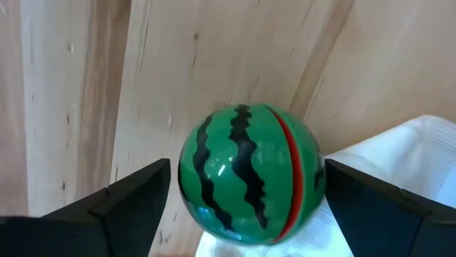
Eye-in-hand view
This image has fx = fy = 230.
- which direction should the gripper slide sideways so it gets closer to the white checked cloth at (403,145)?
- Right
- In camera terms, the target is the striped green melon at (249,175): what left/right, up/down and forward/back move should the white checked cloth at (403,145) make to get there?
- 8.7 centimeters to the left, 0.7 centimeters down and 4.4 centimeters back
